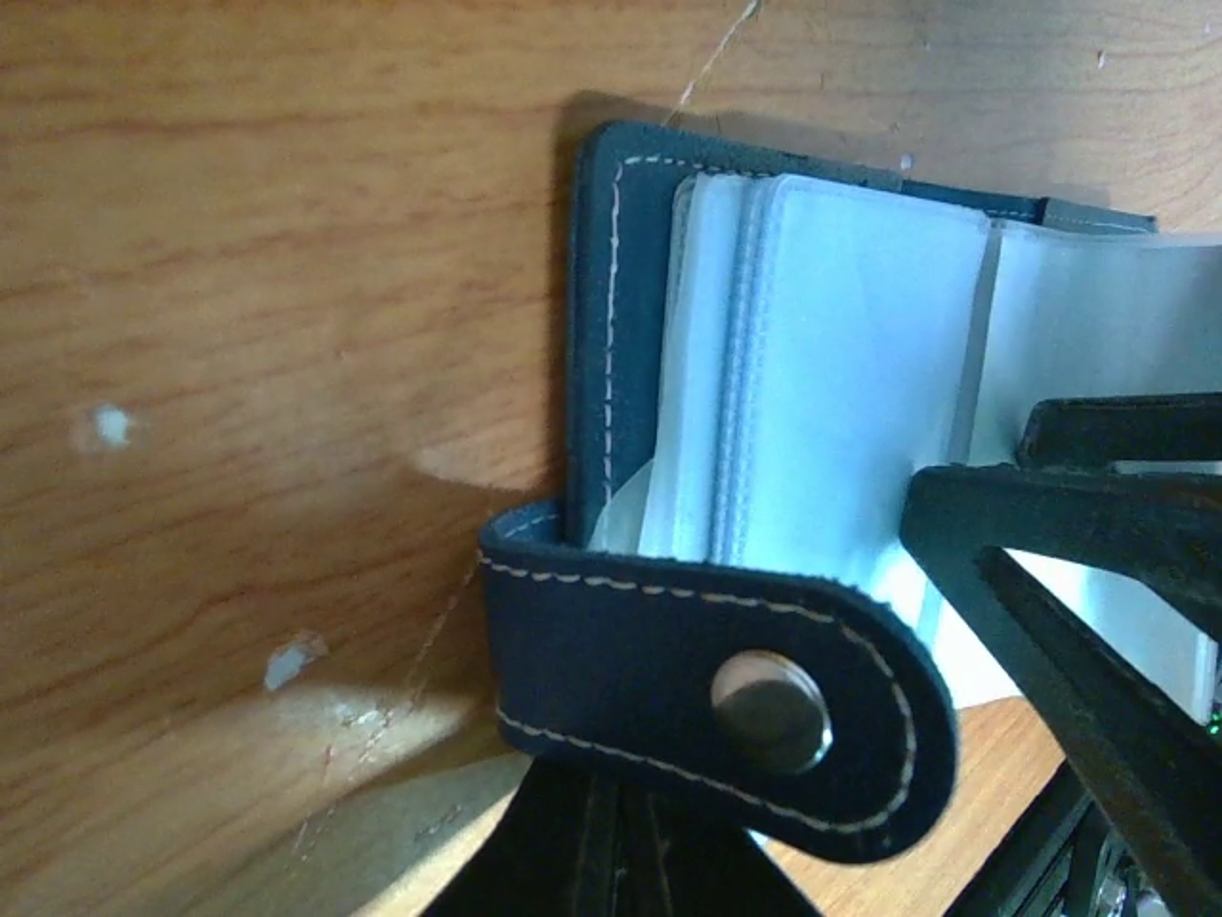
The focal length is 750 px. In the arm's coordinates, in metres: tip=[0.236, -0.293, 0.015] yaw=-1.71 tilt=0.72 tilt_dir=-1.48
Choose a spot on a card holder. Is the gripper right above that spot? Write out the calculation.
Card holder: at (613, 644)
Going straight down, the gripper lands at: (584, 712)
Offset right in the picture ≈ -0.014 m (measured parallel to the ground, though from here the point appears right of the landing spot)
Offset up in the picture ≈ 0.024 m
Picture right, in the arm's axes = (cos(yaw), sin(yaw)) = (cos(-1.71), sin(-1.71)) = (-0.139, -0.990)
Picture up, in the arm's axes = (-sin(yaw), cos(yaw)) = (0.990, -0.139)
Move = offset right * picture right + offset up * picture up = -0.014 * (-0.139, -0.990) + 0.024 * (0.990, -0.139) = (0.026, 0.011) m
New position = tip + move = (0.236, -0.293) + (0.026, 0.011) = (0.262, -0.282) m
Distance to move = sqrt(0.026^2 + 0.011^2) = 0.028 m
Lined up (within 0.02 m)? 0.028 >= 0.02, so no
